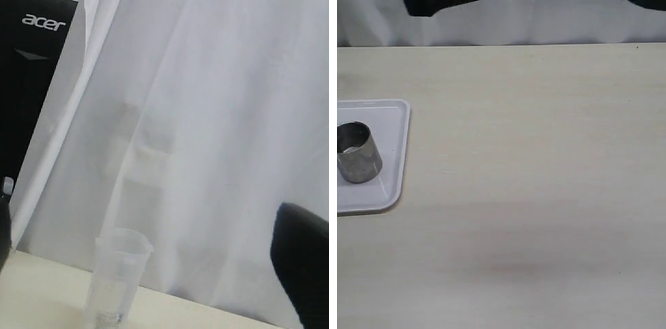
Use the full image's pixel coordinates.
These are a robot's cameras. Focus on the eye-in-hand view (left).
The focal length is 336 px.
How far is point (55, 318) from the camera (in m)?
0.56
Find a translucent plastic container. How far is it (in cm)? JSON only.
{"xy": [118, 281], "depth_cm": 48.8}
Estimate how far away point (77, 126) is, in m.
0.63
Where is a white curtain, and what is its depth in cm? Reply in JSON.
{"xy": [223, 137], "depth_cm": 63.1}
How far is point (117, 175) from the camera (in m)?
0.64
